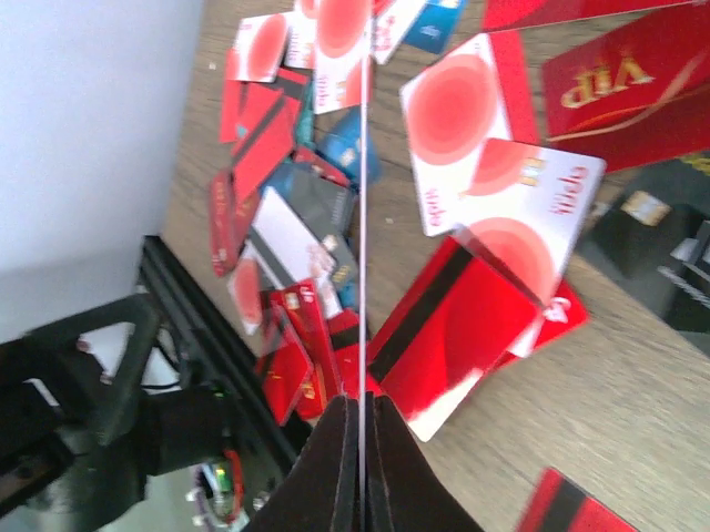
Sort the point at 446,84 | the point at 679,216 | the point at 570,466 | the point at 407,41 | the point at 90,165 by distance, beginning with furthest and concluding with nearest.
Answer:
1. the point at 90,165
2. the point at 407,41
3. the point at 446,84
4. the point at 570,466
5. the point at 679,216

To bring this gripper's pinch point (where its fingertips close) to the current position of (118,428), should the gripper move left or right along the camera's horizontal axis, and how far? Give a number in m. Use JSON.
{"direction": "left", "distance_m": 0.112}

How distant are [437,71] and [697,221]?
0.14 meters

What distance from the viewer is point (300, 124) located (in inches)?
11.93

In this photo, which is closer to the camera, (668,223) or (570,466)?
(668,223)

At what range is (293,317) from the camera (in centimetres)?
30.0

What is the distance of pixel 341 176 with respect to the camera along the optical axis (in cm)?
26.8

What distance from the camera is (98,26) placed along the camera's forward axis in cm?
45.1

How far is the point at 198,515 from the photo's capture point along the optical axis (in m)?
0.40

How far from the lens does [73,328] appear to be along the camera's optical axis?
0.639ft

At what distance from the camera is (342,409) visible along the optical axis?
85mm

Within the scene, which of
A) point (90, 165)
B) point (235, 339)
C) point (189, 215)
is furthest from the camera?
point (90, 165)

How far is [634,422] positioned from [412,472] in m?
0.14

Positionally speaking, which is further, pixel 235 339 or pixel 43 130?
pixel 43 130

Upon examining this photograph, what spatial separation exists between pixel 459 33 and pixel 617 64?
79 millimetres

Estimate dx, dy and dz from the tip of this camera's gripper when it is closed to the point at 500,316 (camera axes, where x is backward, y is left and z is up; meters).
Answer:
(-0.092, -0.063, 0.013)

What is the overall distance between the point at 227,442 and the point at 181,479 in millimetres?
156

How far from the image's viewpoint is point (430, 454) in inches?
8.71

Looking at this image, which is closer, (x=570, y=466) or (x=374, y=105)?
(x=570, y=466)

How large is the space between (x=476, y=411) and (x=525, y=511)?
0.145 ft

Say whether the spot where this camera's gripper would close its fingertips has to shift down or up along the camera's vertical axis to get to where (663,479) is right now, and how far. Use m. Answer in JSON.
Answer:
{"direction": "down", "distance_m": 0.039}

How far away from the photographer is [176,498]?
18.38 inches

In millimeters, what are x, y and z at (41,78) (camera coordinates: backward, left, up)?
(-443, 322, 194)

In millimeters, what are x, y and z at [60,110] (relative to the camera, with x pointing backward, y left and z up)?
(-464, 317, 169)

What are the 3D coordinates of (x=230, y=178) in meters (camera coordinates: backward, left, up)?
(-0.380, 0.108, 0.077)

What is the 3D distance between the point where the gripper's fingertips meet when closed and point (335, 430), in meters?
0.02

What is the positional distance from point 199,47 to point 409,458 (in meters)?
0.49
